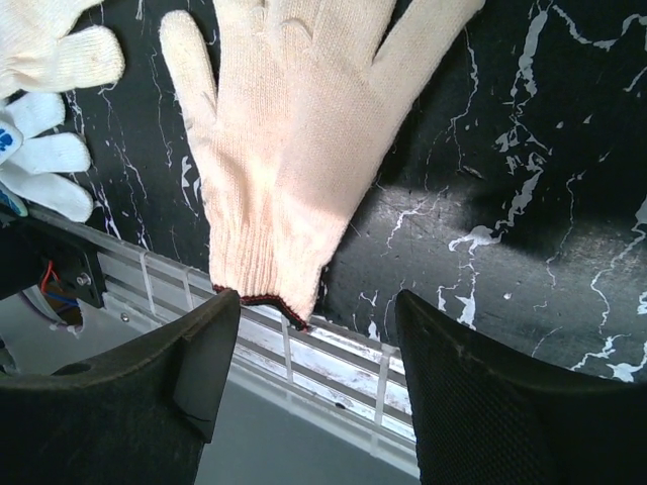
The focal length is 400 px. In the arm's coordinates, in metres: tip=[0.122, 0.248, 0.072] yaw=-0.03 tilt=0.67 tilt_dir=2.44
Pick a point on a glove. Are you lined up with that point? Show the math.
Glove: pixel (290, 143)
Spot straight below the gripper: (384, 240)
Offset right in the picture: about -0.046 m
Offset up in the picture: about 0.044 m
Picture right, in the arm's axes = (cos(yaw), sin(yaw)) = (cos(-0.03), sin(-0.03)) = (1.000, -0.030)
Picture up, in the arm's axes = (-sin(yaw), cos(yaw)) = (0.030, 1.000)
Move = offset right * picture right + offset up * picture up = -0.046 * (1.000, -0.030) + 0.044 * (0.030, 1.000) = (-0.045, 0.045) m
New position = tip + move = (0.122, 0.248) + (-0.045, 0.045) = (0.077, 0.293) m
Length of the move = sqrt((-0.045)^2 + 0.045^2) = 0.064 m
Lined up (within 0.02 m)? 0.064 >= 0.02, so no
